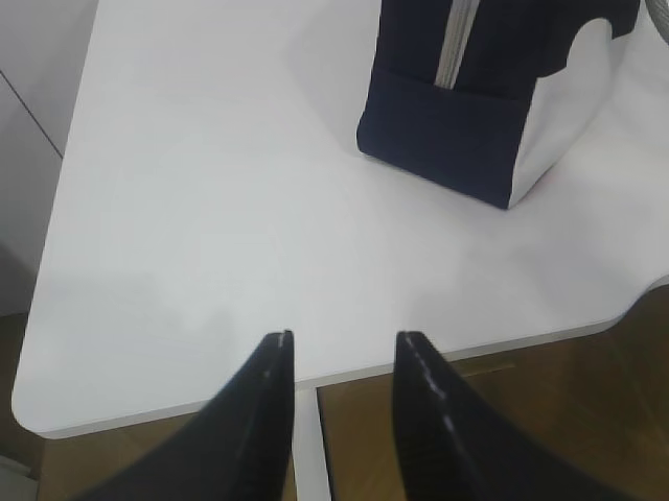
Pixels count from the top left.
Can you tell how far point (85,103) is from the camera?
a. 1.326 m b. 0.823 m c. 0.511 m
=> c. 0.511 m
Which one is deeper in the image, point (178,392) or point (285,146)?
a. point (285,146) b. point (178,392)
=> a. point (285,146)
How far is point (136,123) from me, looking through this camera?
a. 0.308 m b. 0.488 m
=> b. 0.488 m
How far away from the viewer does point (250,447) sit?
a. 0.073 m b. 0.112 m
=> a. 0.073 m
